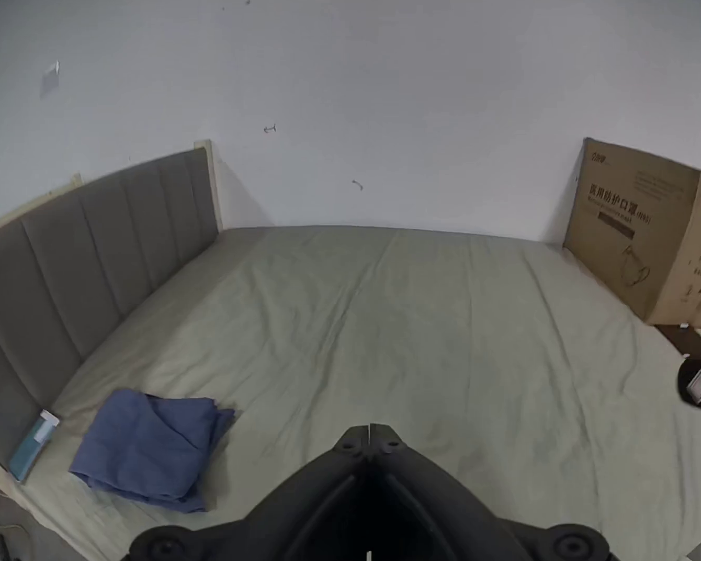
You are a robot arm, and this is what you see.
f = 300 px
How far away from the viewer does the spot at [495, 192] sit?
41.4 inches from the camera.
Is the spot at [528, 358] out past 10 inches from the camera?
Yes
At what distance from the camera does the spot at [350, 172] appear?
It's about 42.5 inches away.
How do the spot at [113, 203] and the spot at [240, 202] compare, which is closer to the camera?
The spot at [113, 203], it seems.
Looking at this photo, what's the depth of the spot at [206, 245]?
Approximately 41.5 inches.
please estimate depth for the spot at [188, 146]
The depth is 41.6 inches.
